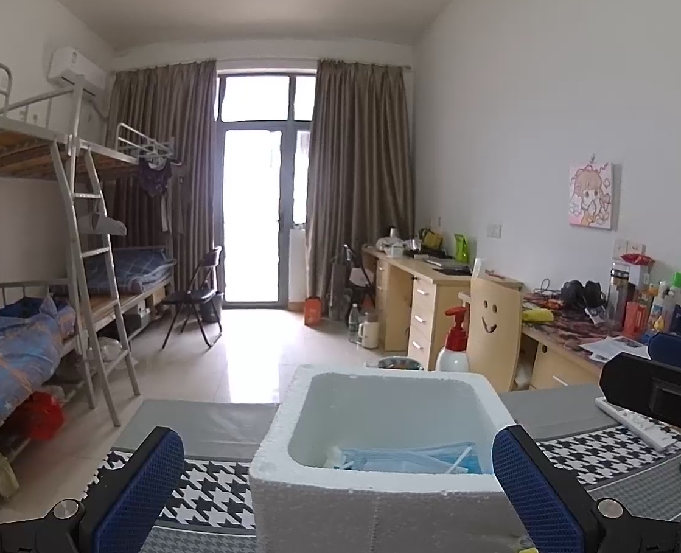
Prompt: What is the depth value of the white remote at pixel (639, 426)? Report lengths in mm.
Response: roughly 446 millimeters

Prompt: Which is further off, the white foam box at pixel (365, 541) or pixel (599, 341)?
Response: pixel (599, 341)

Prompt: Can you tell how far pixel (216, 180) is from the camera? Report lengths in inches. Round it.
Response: roughly 147 inches

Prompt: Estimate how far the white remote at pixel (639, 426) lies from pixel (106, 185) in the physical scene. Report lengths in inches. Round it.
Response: roughly 177 inches

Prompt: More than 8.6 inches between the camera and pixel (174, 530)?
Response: yes

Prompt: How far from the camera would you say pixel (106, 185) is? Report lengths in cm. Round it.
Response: roughly 347 centimeters

